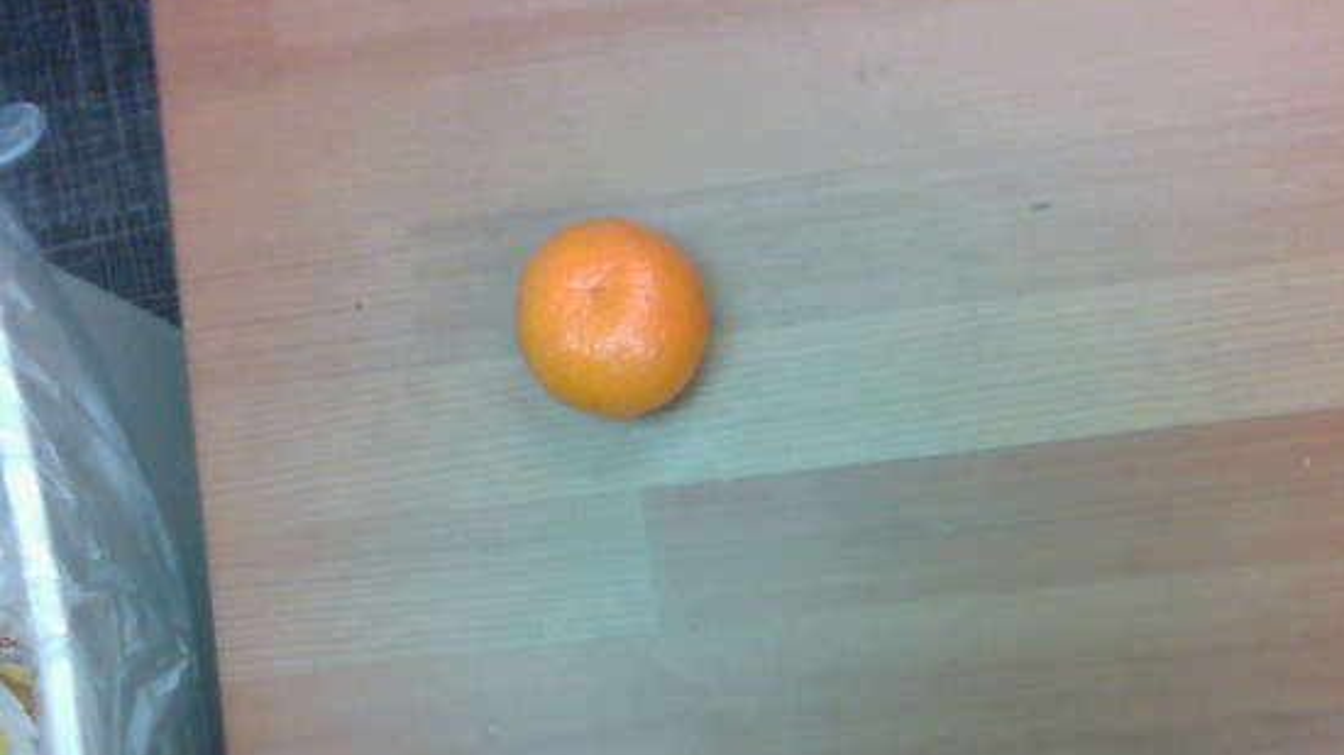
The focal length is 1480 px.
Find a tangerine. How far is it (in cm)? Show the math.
Position in the image: (614, 321)
Opposite edges: (614, 218), (614, 416)
Span in pixels = 416 - 218 = 198 px
Actual span ≈ 5.4 cm
Depth = focal length * actual span / span in pixels = 1480 * 5.4 / 198 = 40.4 cm
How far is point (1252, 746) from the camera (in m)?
0.418
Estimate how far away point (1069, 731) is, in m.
0.420
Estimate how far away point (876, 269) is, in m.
0.427
